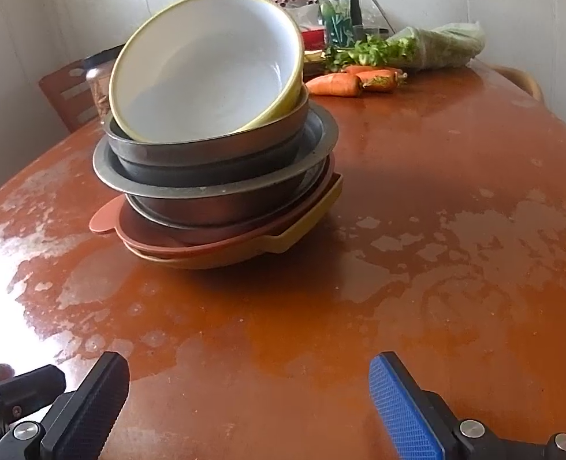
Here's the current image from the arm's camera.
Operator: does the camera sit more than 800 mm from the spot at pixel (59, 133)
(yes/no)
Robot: yes
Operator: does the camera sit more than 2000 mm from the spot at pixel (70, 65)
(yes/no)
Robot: no
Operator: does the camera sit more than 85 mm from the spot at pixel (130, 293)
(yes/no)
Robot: yes
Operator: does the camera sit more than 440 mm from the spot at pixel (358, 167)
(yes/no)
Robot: no
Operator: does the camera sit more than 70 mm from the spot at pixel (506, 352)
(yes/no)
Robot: yes
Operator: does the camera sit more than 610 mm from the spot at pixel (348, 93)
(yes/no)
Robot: no
